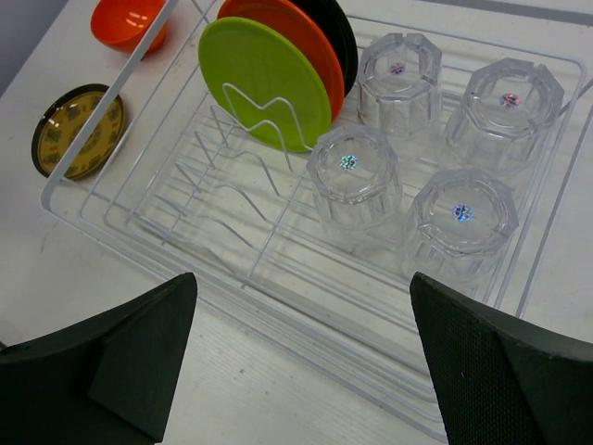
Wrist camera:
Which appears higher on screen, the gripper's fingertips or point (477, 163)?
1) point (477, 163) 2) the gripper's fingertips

1) point (477, 163)

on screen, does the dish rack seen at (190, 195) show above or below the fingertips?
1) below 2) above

2) above

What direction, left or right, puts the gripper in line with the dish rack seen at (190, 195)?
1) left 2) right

1) left

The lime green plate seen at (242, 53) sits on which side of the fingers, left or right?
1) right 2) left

2) left

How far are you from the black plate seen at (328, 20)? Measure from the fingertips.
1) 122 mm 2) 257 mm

2) 257 mm

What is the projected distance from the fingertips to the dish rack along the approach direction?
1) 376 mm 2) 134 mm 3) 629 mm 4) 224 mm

4) 224 mm

